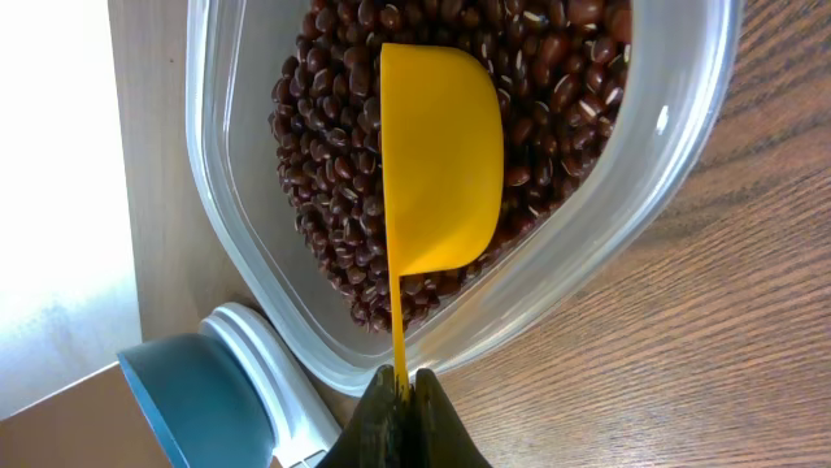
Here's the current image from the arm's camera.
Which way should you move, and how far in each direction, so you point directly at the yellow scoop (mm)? 7 millimetres right, 57 millimetres up
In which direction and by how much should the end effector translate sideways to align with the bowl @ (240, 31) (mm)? 51 millimetres left
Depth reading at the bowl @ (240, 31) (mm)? 123 millimetres
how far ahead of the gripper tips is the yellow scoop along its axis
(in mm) 31 millimetres
